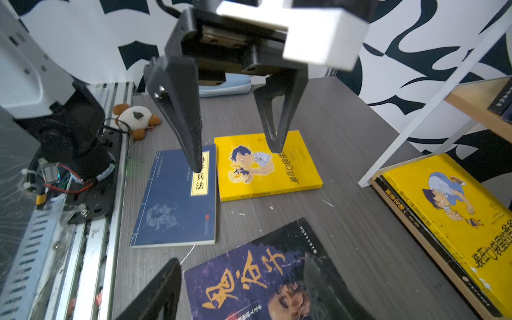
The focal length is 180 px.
Looking at the picture, what's the actual width of the navy book at x=178, y=207 in mm? Just the number.
129

From end to end, how long is the navy book at x=178, y=207 in mm? Just the number.
185

Work out whether the yellow book at x=256, y=172 or the navy book at x=178, y=207 is the more distant one.
yellow book

Tell me the distance from the viewpoint to the dark book at x=402, y=204. I need it in mm. Just the number.
312

